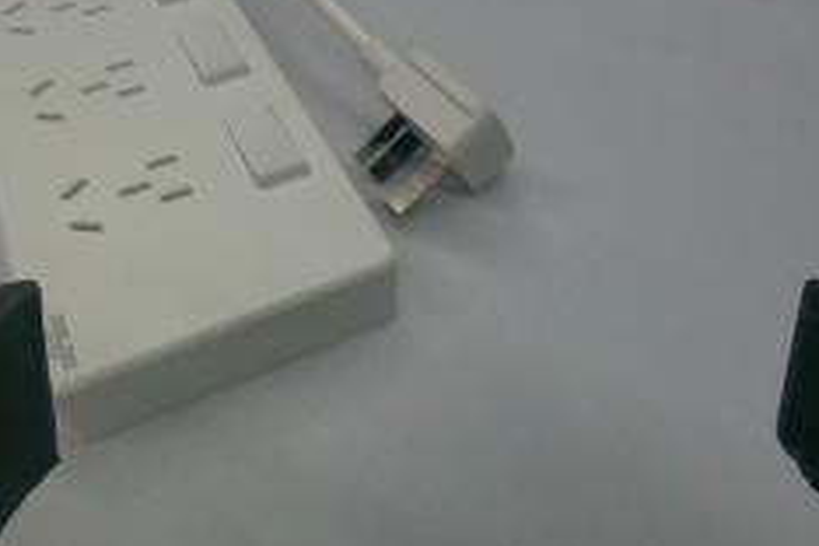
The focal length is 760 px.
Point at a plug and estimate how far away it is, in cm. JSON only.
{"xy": [442, 138], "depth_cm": 19.7}
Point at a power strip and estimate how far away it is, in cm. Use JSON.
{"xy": [201, 246], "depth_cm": 18.3}
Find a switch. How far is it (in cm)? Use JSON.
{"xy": [264, 141], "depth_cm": 20.1}
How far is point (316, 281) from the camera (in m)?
0.177
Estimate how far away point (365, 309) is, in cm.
18.8
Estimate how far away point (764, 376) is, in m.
0.186
